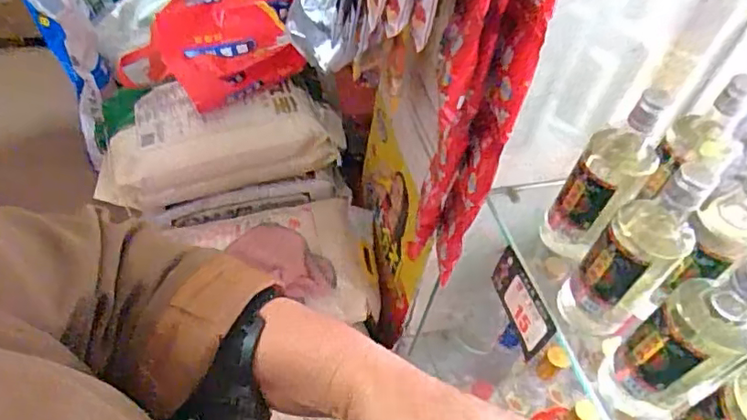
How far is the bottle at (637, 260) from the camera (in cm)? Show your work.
Endpoints: (710, 169), (569, 323)
Physical size ≈ 20.0 cm
Size in pixels = √((710 - 569)² + (323 - 169)²) = 209 px
Focal length ≈ 570 px
Depth = focal length · physical size / size in pixels = 570 · 20.0 / 209 = 54.5 cm
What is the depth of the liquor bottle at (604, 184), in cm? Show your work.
Endpoints: (669, 95), (549, 249)
Physical size ≈ 20.8 cm
Size in pixels = √((669 - 549)² + (249 - 95)²) = 195 px
Depth = focal length · physical size / size in pixels = 570 · 20.8 / 195 = 60.8 cm
